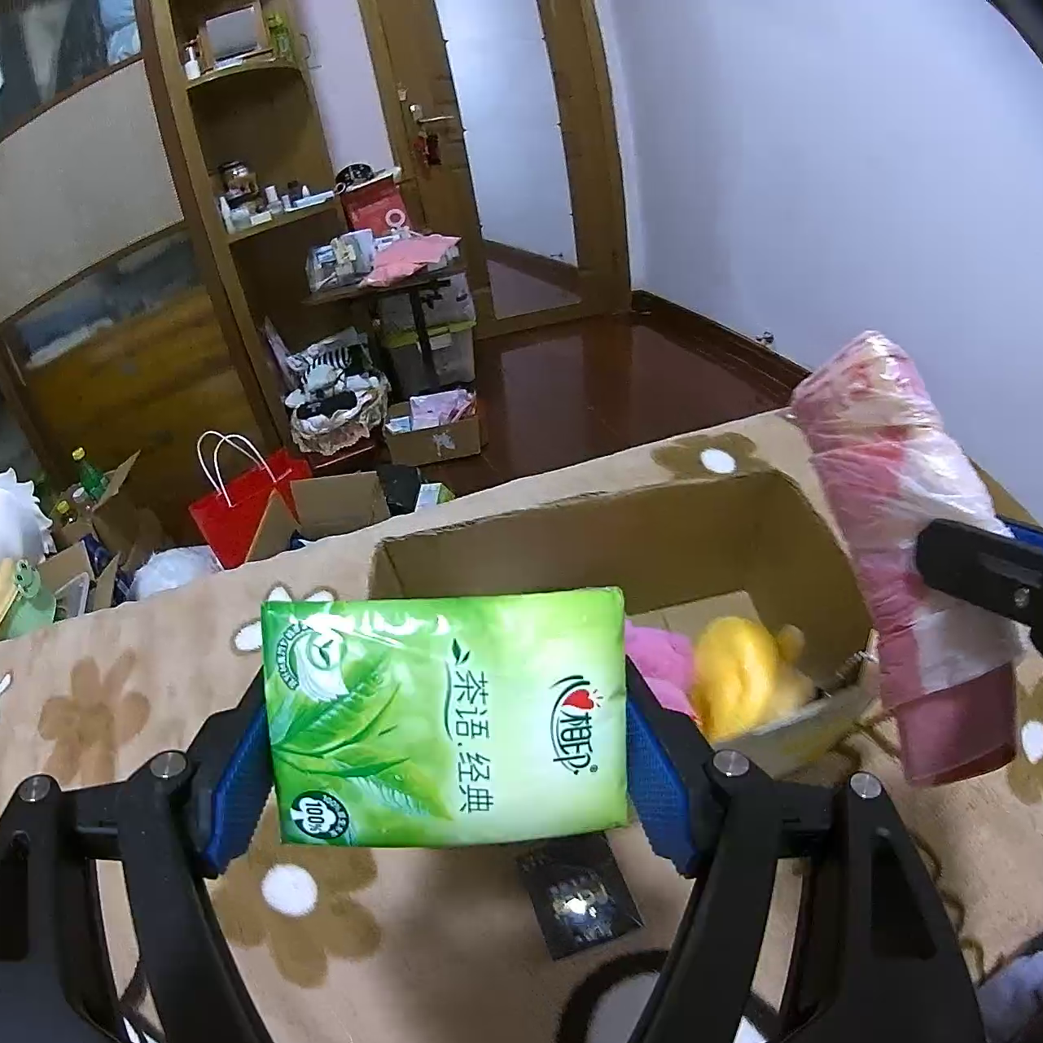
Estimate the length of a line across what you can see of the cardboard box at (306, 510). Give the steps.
True size ≈ 21.6 cm
Opposite edges: (258, 526), (382, 487)
Size in pixels = √((382 − 258)² + (526 − 487)²) = 130 px
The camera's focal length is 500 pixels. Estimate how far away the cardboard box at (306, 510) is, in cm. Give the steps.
Depth = focal length × true size / size in pixels = 500 × 21.6 / 130 = 83.1 cm
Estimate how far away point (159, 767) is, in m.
0.069
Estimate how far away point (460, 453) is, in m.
1.268
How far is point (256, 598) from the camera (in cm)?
41.4
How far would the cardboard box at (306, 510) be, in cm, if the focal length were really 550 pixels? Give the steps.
Depth = focal length × true size / size in pixels = 550 × 21.6 / 130 = 91.4 cm
